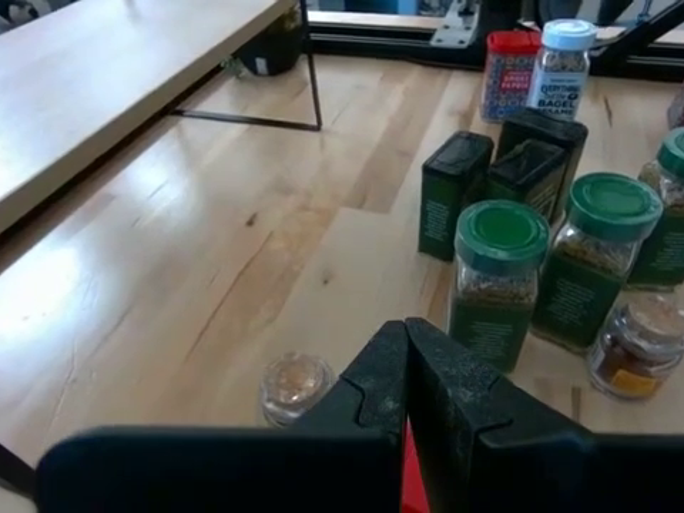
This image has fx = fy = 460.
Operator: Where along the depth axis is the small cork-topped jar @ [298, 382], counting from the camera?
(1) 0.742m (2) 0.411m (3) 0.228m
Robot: (3)
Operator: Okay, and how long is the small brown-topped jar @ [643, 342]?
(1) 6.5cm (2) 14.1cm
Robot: (1)
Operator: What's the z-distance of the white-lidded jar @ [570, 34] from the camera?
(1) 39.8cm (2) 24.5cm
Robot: (1)
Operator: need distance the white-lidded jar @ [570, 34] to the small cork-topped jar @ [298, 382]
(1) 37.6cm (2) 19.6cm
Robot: (1)
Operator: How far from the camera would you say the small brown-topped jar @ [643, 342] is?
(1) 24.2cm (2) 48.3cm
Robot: (1)
